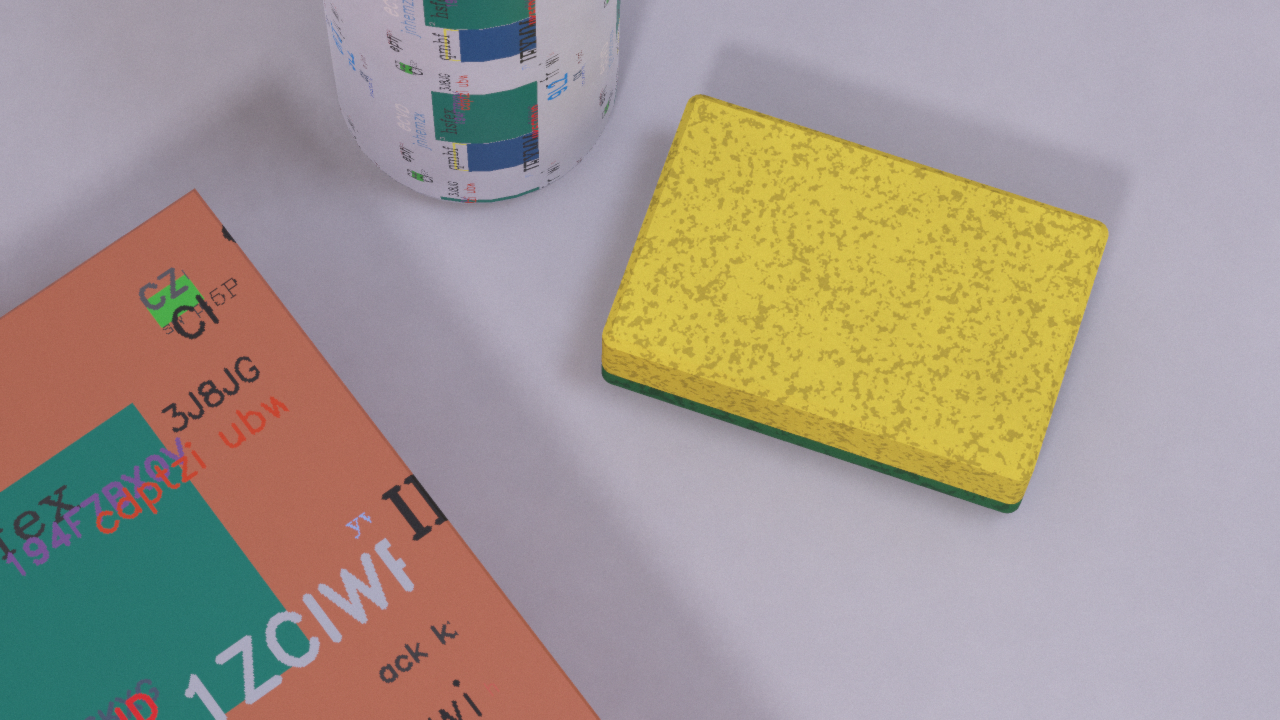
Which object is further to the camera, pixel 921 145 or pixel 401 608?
pixel 921 145

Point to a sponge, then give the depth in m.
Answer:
(852, 303), 0.785 m

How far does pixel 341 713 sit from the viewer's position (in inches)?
28.45

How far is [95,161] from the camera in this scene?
0.82 meters

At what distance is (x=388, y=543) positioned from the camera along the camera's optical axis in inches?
28.94

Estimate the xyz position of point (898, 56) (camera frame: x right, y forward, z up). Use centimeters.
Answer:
(6.1, 83.6, 7.2)

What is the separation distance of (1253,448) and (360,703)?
0.718ft

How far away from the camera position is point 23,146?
2.703 ft

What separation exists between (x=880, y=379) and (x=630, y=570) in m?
0.07

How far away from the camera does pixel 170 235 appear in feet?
2.48

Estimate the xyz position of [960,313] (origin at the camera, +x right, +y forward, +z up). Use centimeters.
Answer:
(7.1, 78.5, 1.0)

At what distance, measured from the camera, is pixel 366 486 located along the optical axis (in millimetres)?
739

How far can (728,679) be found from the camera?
30.85 inches

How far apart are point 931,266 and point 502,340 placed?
0.329ft

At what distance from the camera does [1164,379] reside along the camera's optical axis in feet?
2.66

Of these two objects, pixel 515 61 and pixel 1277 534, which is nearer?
pixel 515 61

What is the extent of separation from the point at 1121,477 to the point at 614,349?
0.12 metres
